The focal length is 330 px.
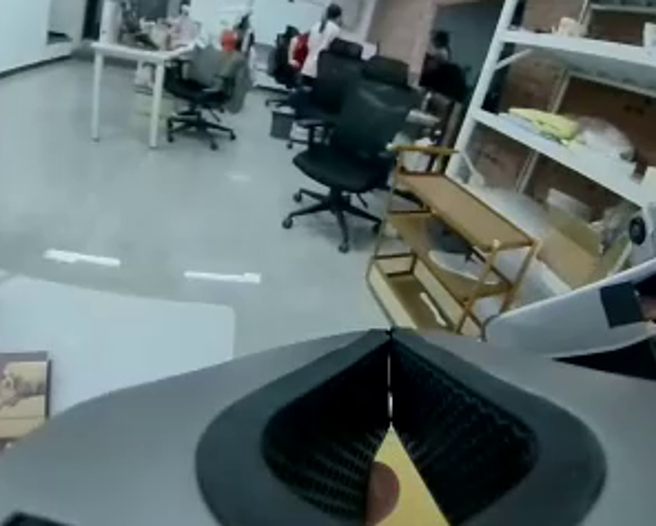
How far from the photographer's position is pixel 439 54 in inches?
81.85

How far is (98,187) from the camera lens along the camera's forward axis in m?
1.972

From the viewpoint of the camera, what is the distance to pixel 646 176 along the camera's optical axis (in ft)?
2.824

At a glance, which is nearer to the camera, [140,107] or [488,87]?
[488,87]

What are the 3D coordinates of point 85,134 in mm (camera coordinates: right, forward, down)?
(-2070, 2445, -925)

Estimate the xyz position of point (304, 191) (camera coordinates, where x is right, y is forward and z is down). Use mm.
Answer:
(-172, 2366, -493)

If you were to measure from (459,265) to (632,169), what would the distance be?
781 millimetres

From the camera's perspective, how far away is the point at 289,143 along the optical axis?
337.2 centimetres

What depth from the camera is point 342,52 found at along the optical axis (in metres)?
2.838

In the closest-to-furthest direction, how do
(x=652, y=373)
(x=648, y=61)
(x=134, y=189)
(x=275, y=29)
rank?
(x=652, y=373), (x=648, y=61), (x=134, y=189), (x=275, y=29)

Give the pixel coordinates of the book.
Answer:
(7, 391)

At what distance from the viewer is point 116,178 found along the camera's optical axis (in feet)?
6.887

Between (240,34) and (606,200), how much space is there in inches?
120.67

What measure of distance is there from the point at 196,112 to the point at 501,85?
2740mm

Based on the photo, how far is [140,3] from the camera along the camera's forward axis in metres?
2.068

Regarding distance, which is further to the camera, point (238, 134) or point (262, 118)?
point (262, 118)

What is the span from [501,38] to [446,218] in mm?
981

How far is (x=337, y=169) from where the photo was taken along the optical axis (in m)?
1.898
